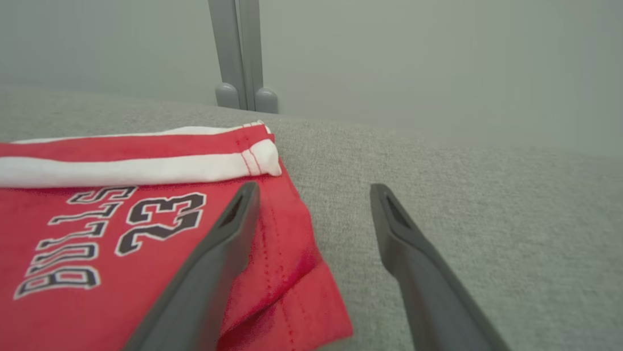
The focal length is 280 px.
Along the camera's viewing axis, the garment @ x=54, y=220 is 111 millimeters out.
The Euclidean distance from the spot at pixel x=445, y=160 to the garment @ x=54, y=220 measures 209 millimeters.
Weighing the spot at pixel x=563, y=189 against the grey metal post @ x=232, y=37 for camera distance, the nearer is the spot at pixel x=563, y=189.
